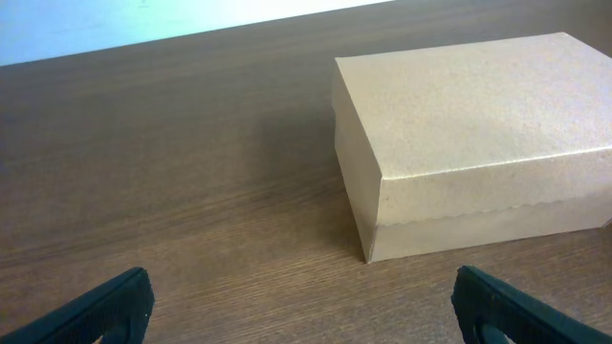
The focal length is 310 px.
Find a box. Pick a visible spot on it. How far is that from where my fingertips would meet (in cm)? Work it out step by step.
Where the fingertips would meet: pixel (303, 282), depth ≈ 9.5 cm
Box: pixel (474, 120), depth ≈ 18.6 cm
Ahead = object depth - fingertip depth = 18.6 - 9.5 = 9.1 cm
Right of the fingertips ≈ 10.2 cm
Down from the fingertips ≈ -6.5 cm
Total distance = √(ahead² + right² + down²) = √(9.1² + 10.2² + (-6.5)²) = 15.1 cm
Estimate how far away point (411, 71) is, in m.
0.228
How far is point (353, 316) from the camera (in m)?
0.213
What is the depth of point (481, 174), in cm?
16.7
